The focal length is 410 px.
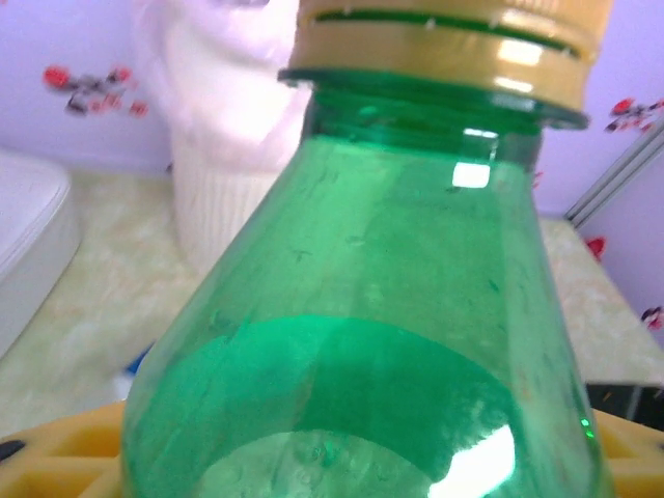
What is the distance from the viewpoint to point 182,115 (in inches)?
11.92

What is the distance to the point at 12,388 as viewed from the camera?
1.169ft

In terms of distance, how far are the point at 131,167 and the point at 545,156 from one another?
0.695 metres

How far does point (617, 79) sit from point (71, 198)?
0.781 meters

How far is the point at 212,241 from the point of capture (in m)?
0.416

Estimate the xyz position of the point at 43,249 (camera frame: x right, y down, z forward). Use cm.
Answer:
(-27.5, 0.1, 38.4)

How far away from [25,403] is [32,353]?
4.7cm

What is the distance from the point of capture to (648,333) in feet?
2.197

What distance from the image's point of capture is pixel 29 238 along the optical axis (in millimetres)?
360

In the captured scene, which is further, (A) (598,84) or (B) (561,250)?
(B) (561,250)

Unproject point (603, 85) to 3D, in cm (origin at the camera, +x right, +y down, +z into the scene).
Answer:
(43.0, -25.9, 64.0)

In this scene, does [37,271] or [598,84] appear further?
[598,84]

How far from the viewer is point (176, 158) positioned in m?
0.383

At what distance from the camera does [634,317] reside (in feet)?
2.251

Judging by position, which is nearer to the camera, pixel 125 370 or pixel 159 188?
pixel 125 370

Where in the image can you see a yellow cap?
[446, 42]

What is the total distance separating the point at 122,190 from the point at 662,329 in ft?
2.994

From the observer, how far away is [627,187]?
782 millimetres

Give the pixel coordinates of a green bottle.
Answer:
[363, 311]
